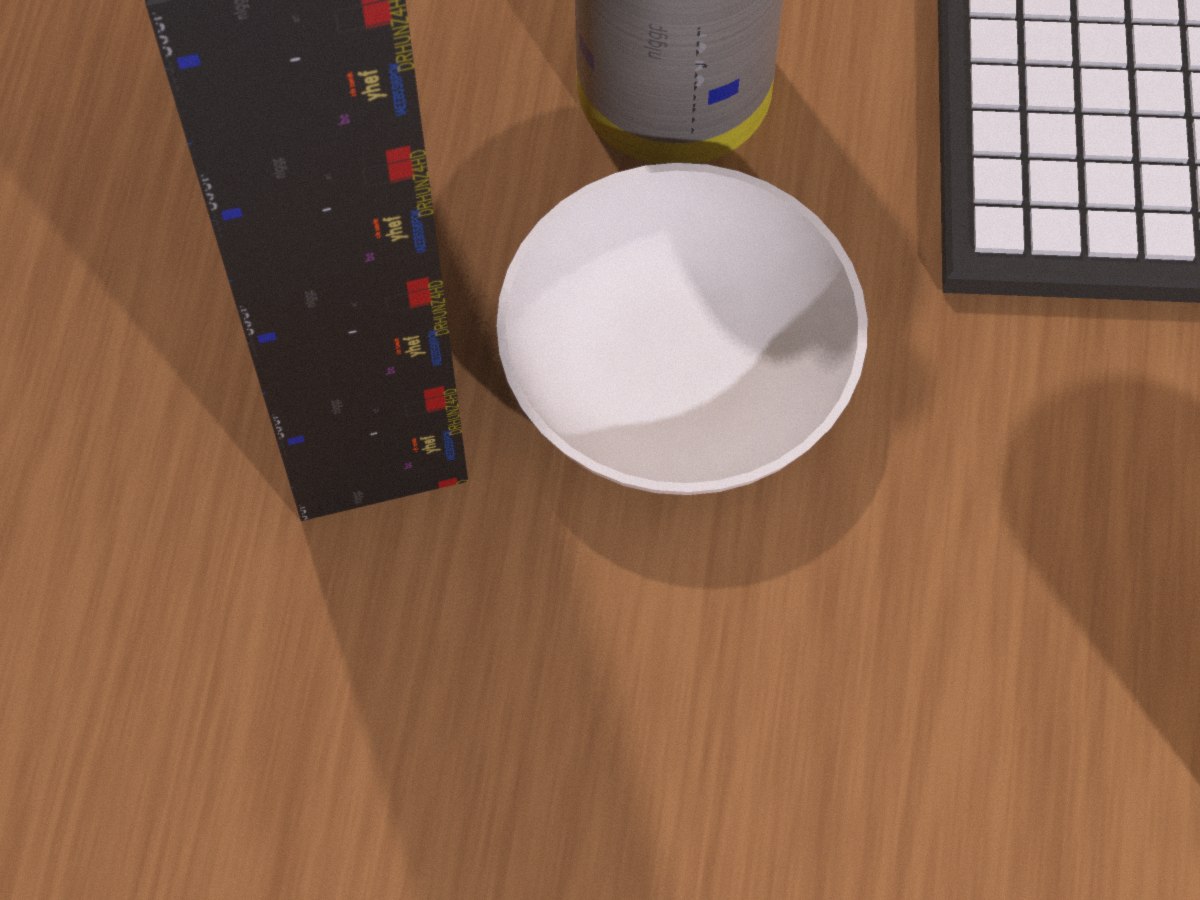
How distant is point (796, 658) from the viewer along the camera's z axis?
2.467 feet

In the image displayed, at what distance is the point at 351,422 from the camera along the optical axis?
71.6 centimetres

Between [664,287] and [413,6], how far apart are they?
14.8cm

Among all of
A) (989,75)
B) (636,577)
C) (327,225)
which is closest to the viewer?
(327,225)

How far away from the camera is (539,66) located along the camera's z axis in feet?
2.773

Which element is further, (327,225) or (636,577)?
(636,577)

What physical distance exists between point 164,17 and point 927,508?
1.134ft

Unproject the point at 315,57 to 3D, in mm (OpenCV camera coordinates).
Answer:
(-65, -90, 544)

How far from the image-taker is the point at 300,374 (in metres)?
0.680

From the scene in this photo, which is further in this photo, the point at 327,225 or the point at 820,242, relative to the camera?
the point at 820,242

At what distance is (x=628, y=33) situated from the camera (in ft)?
2.502

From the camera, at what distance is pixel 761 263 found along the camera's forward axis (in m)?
0.799

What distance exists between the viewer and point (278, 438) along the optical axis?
2.340 feet

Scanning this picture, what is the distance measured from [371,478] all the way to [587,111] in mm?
163

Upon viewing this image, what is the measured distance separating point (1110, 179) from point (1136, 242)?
25mm

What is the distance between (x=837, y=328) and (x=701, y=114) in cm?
8.8

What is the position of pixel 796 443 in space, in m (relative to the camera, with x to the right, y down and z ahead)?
(0.063, -0.002, 0.759)

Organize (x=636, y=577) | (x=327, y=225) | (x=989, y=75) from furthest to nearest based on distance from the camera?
(x=989, y=75) → (x=636, y=577) → (x=327, y=225)

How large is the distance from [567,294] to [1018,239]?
0.153 meters

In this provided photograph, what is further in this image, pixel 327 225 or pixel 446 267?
pixel 446 267

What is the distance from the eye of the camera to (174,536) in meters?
0.770

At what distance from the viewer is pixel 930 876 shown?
2.371 feet

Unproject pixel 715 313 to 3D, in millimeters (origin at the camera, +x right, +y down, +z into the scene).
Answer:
(39, -46, 799)
